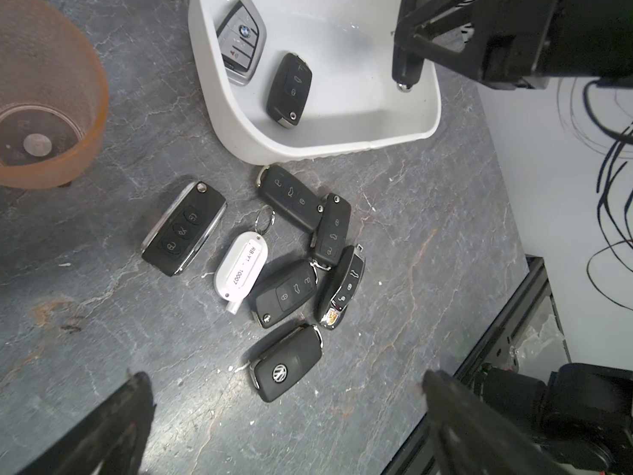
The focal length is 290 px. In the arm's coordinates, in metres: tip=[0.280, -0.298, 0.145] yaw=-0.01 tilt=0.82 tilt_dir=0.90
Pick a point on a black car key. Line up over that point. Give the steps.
Black car key: at (292, 356)
Going straight down, the gripper lands at: (184, 320)
Offset right in the picture ≈ 0.082 m
Offset up in the picture ≈ -0.031 m
Picture right, in the arm's axes = (cos(yaw), sin(yaw)) = (cos(-0.01), sin(-0.01)) = (1.000, -0.010)
Picture up, in the arm's axes = (-sin(yaw), cos(yaw)) = (0.010, 1.000)
Move = offset right · picture right + offset up · picture up = 0.082 · (1.000, -0.010) + (-0.031) · (0.010, 1.000) = (0.082, -0.032) m
Goal = tip + move = (0.280, -0.298) + (0.082, -0.032) = (0.362, -0.330) m
Length of the move = √(0.082² + (-0.032)²) = 0.088 m
Lined up already (within 0.02 m)? 0.088 ≥ 0.02, so no
